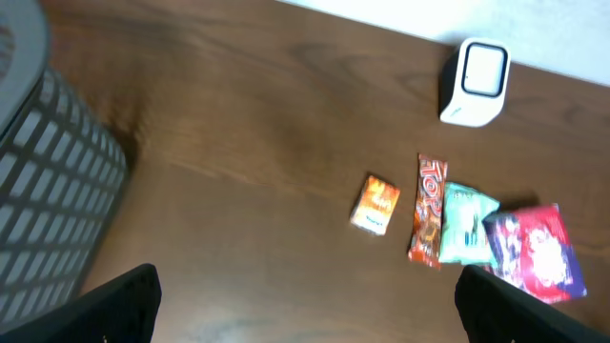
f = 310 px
How wide is the orange packet at (372, 213) where the fingers would close on it?
approx. 5.4 centimetres
Guess how far the orange packet at (372, 213) is from the lens.
approx. 46.4 centimetres
